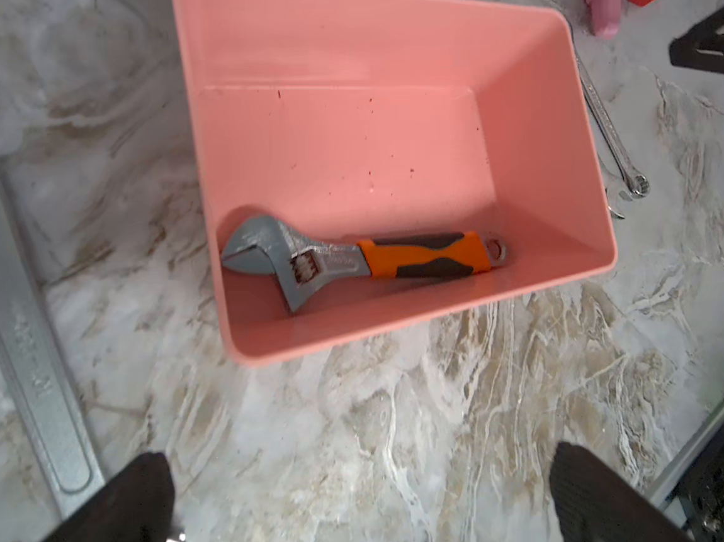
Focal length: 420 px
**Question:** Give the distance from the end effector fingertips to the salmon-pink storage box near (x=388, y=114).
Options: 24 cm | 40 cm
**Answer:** 24 cm

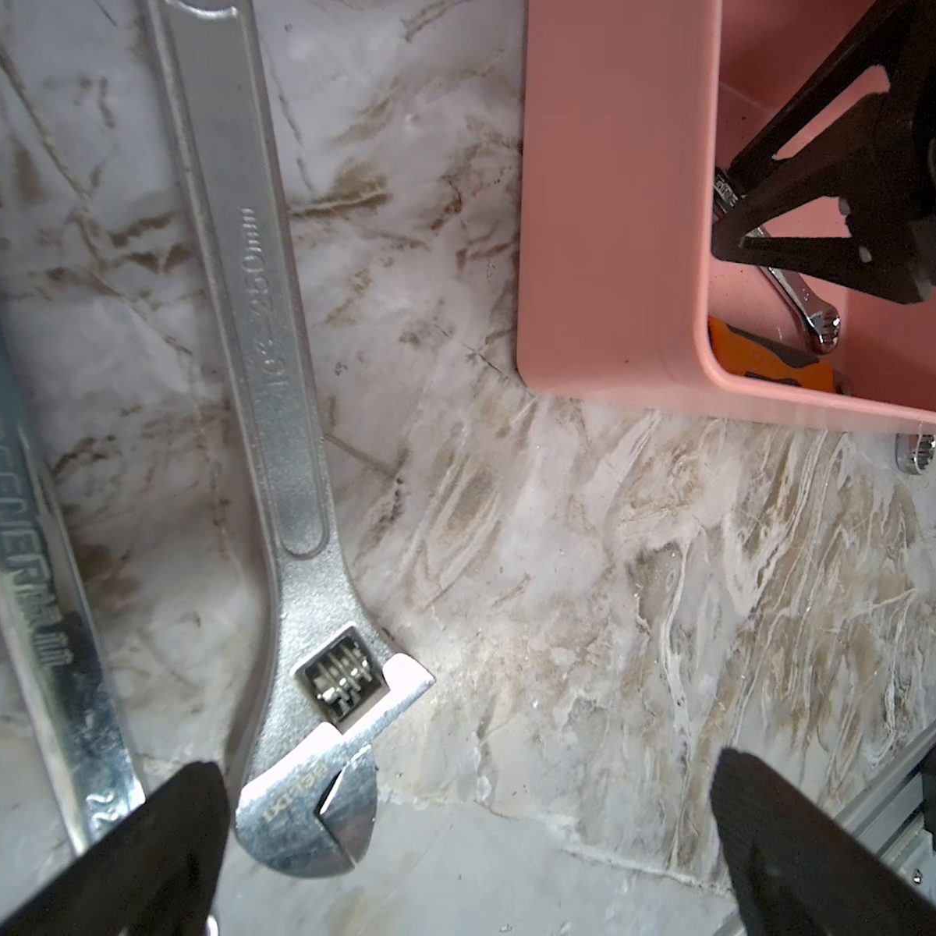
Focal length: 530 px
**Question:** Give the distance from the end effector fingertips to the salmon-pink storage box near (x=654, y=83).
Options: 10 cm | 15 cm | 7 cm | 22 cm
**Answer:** 15 cm

